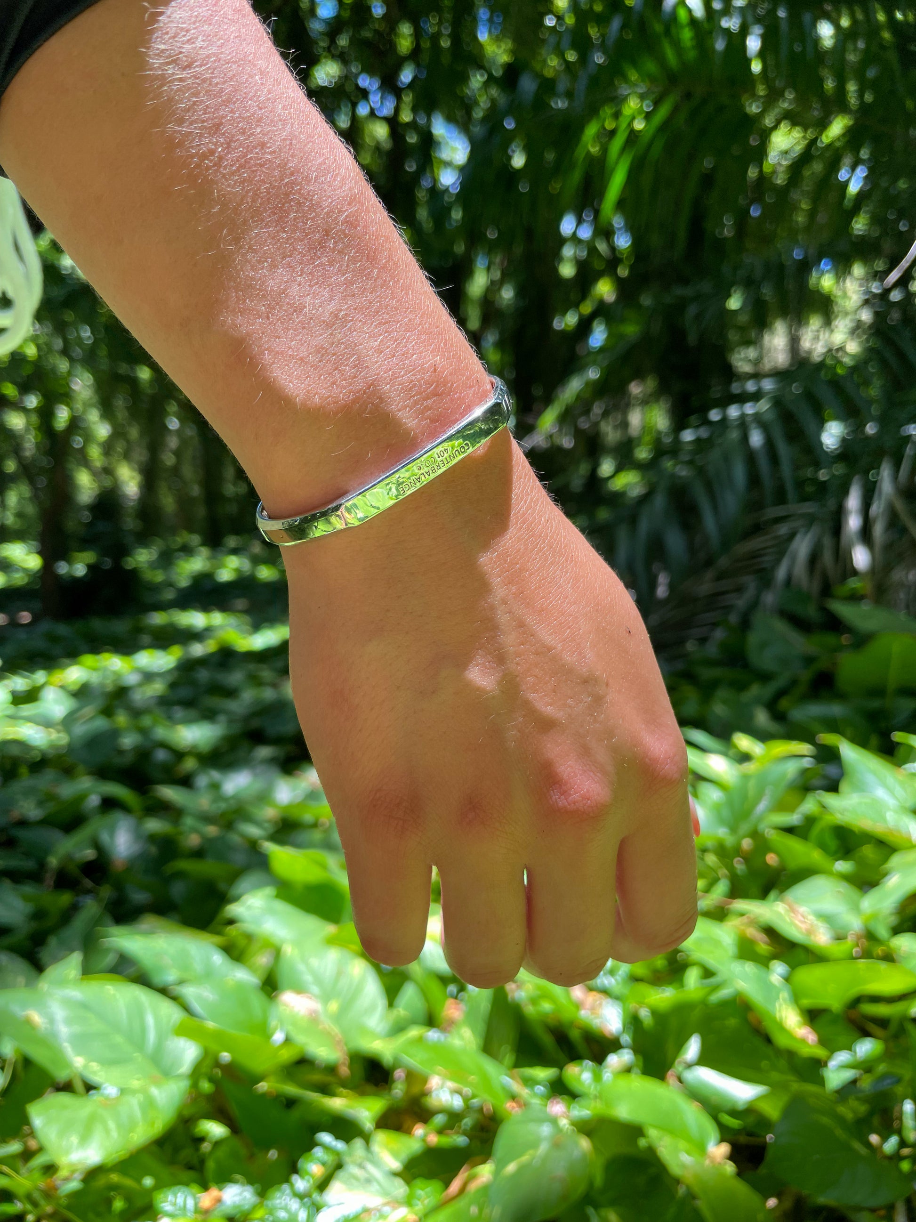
how long the bangle located at [395, 478] is? Tell me briefly.
Approximately 60 millimetres.
Could you estimate how far the bangle located at [395, 478] is from the camera? Tell me briefly.
The bangle located at [395, 478] sits about 269 millimetres away.
